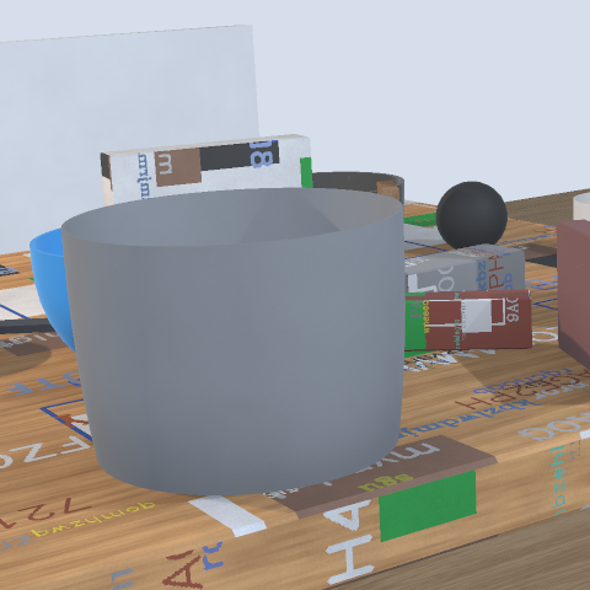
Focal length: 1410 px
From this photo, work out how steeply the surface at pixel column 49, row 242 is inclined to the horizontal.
approx. 89 degrees
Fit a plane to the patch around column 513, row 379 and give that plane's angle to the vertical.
approx. 90 degrees
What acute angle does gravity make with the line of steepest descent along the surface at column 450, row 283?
approx. 0 degrees
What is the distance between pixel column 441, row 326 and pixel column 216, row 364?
approx. 19.5cm
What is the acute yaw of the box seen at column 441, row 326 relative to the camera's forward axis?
approx. 81 degrees
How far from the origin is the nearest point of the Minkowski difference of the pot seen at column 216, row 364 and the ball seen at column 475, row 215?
approx. 27.4cm
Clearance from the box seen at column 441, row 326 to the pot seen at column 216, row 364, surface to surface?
approx. 6.7cm
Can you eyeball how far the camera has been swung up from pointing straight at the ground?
approx. 77 degrees
